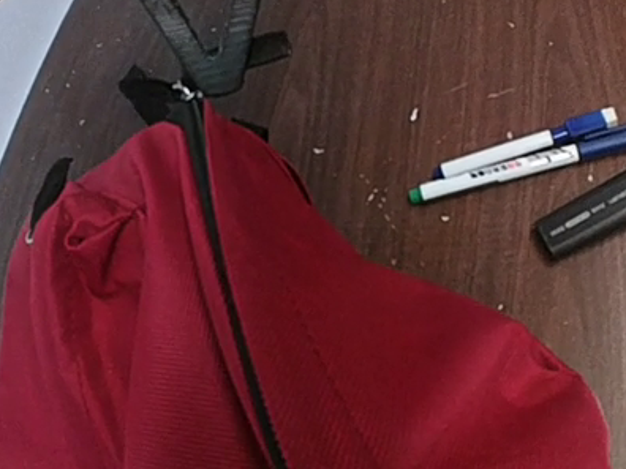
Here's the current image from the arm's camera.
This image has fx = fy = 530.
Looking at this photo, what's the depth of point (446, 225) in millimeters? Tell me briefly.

Maybe 296 mm.

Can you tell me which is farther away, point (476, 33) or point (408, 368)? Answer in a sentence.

That's point (476, 33).

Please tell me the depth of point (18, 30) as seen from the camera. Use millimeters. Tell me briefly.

Estimated at 617 mm.

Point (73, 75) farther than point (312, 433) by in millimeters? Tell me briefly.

Approximately 474 mm.

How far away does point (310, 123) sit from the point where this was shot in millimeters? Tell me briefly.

368 mm, roughly.

